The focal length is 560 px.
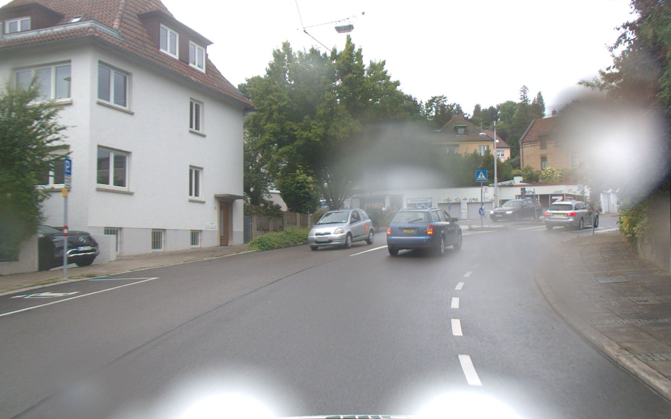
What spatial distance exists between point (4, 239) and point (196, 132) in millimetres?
11898

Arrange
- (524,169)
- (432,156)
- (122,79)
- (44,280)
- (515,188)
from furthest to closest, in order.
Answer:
(524,169)
(432,156)
(515,188)
(122,79)
(44,280)

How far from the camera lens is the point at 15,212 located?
1542cm

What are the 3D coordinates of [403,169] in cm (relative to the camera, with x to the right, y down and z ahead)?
(736, -409, 6692)

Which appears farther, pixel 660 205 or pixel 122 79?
pixel 122 79

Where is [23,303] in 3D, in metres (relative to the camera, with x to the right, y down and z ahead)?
(-5.98, 1.74, 10.62)

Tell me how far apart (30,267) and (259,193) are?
22.0 metres

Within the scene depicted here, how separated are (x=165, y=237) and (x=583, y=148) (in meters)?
18.5

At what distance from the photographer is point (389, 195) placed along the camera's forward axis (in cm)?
6184

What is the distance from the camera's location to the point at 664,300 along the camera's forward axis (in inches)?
329

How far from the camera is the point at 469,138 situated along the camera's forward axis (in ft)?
258

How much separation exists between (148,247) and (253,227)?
9278 millimetres

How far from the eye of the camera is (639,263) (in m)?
12.7

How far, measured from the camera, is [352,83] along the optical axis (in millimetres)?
31084

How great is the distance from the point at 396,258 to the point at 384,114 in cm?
1645

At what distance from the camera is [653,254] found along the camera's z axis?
12747 mm

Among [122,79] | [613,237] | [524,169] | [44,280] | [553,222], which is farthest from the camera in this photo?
[524,169]

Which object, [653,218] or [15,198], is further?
[15,198]

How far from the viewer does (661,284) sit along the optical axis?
9725 mm

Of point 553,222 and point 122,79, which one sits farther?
point 553,222

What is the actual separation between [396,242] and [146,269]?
24.5ft

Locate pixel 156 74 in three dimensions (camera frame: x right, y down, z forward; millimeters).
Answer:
(-7709, -5229, 23580)

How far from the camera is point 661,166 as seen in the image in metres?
7.37
